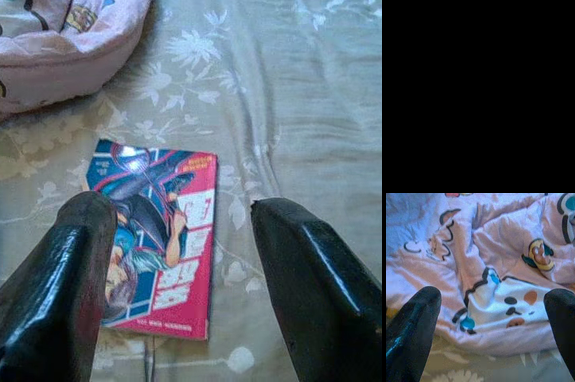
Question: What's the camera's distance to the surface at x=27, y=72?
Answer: Approximately 34.8 cm.

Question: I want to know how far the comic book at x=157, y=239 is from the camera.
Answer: Approximately 31.0 cm.

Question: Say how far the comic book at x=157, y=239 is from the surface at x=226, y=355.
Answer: Approximately 11.8 cm.

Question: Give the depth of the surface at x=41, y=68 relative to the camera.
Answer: Approximately 35.3 cm.

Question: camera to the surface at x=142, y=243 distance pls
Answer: Approximately 30.7 cm.

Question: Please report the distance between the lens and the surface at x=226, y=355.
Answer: Approximately 26.5 cm.

